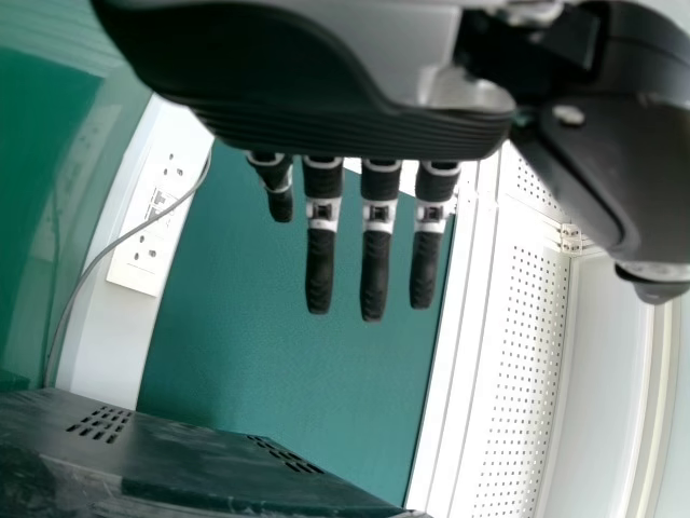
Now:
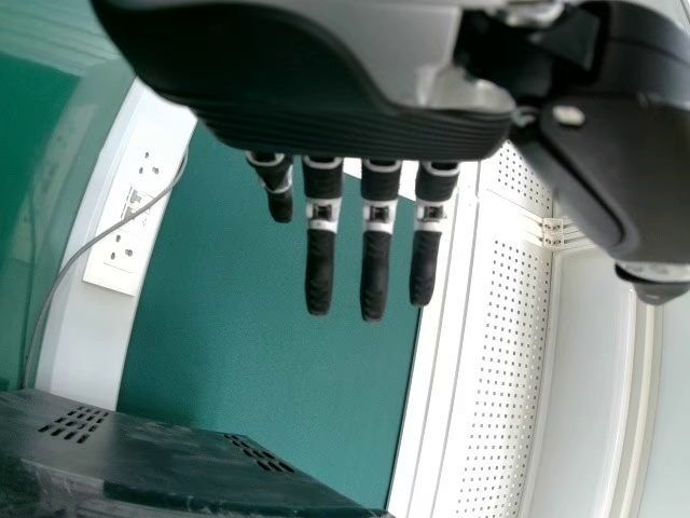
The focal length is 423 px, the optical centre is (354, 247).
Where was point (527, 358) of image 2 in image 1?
[545, 364]
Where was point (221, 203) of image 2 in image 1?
[244, 205]
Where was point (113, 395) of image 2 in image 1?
[134, 396]
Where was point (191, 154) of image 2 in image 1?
[214, 157]
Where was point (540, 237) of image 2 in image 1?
[558, 243]
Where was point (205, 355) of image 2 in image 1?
[226, 357]
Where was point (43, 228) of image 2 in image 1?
[67, 228]
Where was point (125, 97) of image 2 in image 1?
[150, 99]
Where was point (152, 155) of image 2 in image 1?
[176, 157]
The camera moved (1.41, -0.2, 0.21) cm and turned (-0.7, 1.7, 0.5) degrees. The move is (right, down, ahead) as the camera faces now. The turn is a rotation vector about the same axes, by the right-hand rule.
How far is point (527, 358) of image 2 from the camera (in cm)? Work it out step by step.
Match in image 1: (545, 364)
Lens distortion: too large to triangulate
Estimated depth ≈ 83.7 cm
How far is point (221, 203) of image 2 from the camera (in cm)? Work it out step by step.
Match in image 1: (244, 205)
Lens distortion: small
Without the rotation = (244, 205) rotated by (0.7, -1.7, -0.5) degrees = (230, 200)
Shift in x = 230 - 221 = 9 px, too small to triangulate
Estimated depth ≈ 58.3 cm
